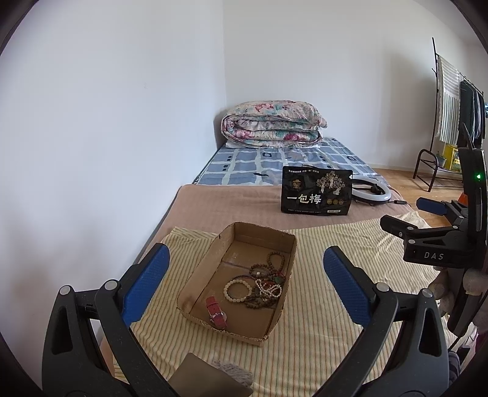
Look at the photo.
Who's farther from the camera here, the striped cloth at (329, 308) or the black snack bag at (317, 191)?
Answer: black snack bag
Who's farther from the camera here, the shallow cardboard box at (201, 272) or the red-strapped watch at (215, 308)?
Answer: shallow cardboard box
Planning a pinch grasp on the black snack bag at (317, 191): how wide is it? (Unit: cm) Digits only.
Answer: 15.2
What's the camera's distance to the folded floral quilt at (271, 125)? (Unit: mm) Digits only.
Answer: 1235
